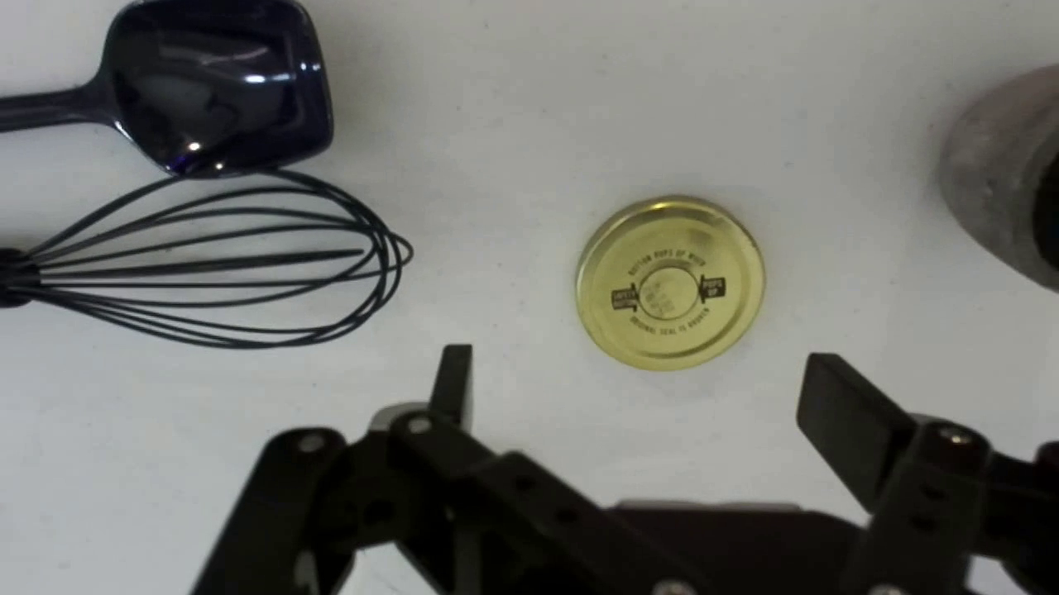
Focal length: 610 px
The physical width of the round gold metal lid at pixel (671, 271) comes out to 2.6 inches.
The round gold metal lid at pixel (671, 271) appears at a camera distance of 8.5 inches.
